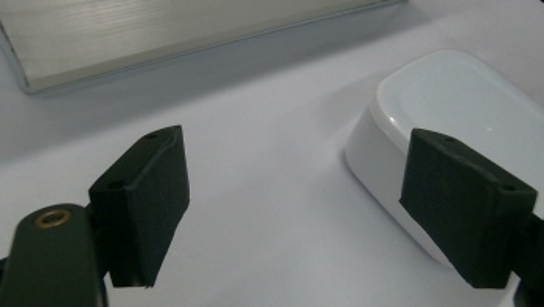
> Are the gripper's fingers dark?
Yes, the gripper's fingers are dark.
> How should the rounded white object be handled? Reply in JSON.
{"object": "rounded white object", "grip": "hold by opposite sides", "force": "gentle", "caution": "its smooth surface may slip"}
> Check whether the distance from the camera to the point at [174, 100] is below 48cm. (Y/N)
Y
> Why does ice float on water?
Ice floats because it is less dense than liquid water.
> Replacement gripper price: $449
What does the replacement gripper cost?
$449
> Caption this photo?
Robot gripper beside a rounded object
